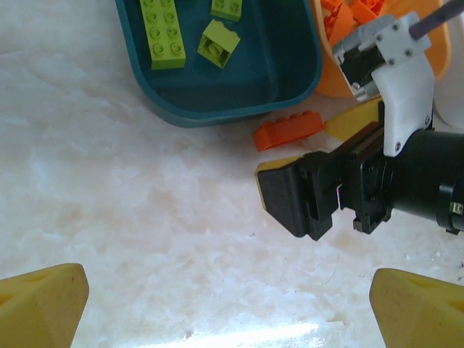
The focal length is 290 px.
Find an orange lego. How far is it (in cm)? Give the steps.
Position in the image: (288, 130)
Edge pixels: (254, 139), (322, 119)
Span in pixels = sqrt((322 - 254)^2 + (139 - 119)^2) = 71 px
Actual span ≈ 7.1 cm
Depth = focal length * actual span / span in pixels = 290 * 7.1 / 71 = 29.0 cm
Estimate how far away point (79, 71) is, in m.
0.257
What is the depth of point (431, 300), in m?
0.069
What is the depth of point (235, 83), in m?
0.296
